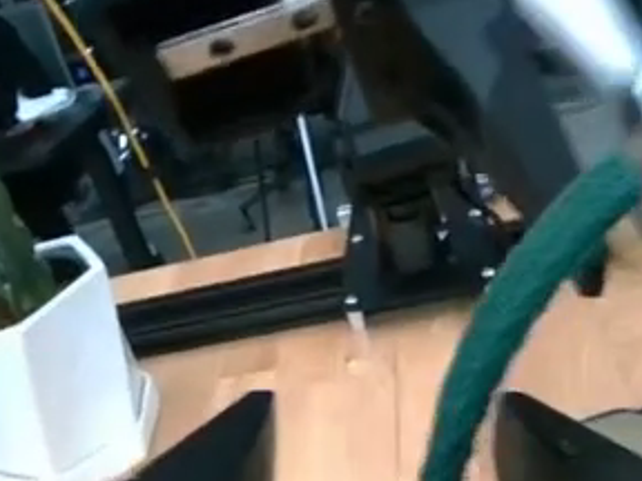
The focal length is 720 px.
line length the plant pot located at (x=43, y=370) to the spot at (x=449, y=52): 0.370 metres
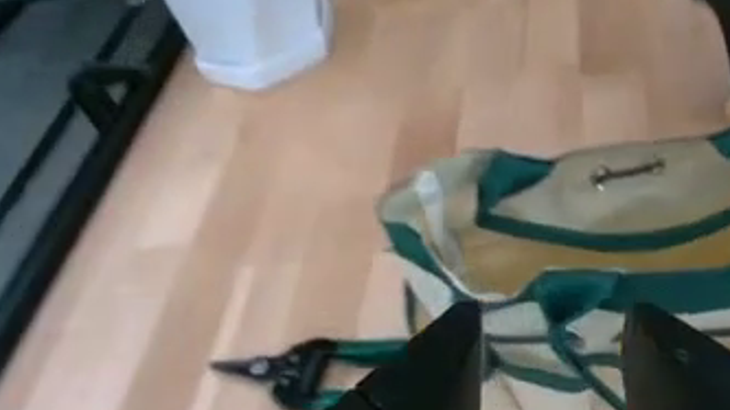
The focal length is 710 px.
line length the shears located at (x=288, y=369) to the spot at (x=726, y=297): 0.276 metres
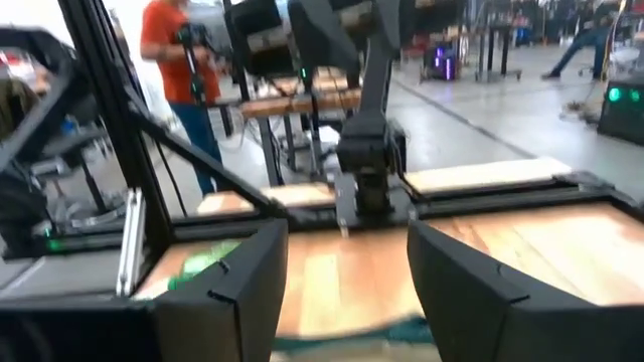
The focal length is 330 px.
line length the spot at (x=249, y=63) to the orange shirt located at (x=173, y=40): 1.772 metres
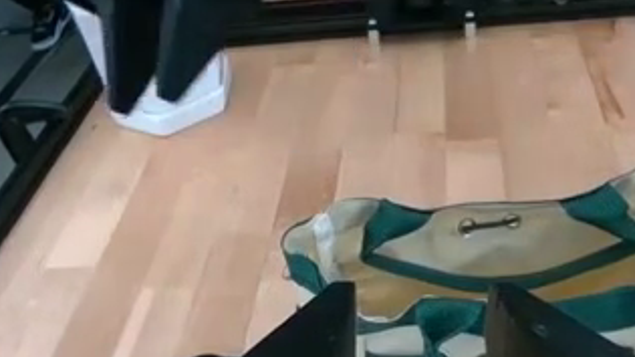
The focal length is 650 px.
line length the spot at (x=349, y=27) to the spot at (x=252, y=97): 0.153 metres
